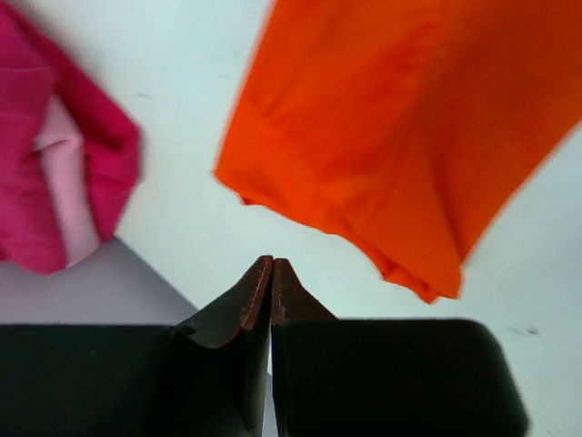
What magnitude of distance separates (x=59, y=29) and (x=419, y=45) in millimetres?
316

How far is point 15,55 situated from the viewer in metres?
0.289

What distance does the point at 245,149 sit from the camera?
28.1 centimetres

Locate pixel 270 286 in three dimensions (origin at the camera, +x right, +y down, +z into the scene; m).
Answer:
(-0.005, 0.019, 0.111)

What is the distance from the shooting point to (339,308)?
0.348 m

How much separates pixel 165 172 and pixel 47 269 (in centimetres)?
16.6

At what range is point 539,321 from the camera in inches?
10.65

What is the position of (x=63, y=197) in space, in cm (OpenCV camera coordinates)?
(-21.6, -2.6, 33.9)

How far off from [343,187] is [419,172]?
5.3 cm

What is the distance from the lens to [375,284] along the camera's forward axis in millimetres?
317

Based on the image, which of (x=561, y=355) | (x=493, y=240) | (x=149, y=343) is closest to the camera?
(x=149, y=343)

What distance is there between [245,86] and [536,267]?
0.246 metres

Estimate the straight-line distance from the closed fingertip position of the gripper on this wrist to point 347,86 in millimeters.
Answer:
142

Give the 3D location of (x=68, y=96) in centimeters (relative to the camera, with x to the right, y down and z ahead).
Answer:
(-20.1, -11.8, 32.3)

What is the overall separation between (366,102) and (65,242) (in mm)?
334

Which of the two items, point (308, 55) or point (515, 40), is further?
point (308, 55)

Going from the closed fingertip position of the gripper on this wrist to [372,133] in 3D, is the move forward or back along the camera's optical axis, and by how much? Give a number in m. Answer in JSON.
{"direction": "forward", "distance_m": 0.088}

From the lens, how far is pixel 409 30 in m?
0.203

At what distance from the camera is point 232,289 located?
10.7cm

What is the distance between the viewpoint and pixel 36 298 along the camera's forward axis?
0.378 metres

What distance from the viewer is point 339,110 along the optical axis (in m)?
0.240

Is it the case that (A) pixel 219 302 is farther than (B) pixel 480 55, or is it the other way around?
(B) pixel 480 55

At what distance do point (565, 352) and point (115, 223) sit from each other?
1.499 feet

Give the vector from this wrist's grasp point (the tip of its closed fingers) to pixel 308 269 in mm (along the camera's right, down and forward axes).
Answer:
(26, 27, 190)

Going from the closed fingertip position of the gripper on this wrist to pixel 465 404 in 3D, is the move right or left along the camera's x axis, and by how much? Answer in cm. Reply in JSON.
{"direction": "right", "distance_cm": 2.1}

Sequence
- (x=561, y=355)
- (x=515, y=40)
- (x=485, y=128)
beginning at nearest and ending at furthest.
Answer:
(x=515, y=40)
(x=485, y=128)
(x=561, y=355)

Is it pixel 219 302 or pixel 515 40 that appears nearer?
pixel 219 302
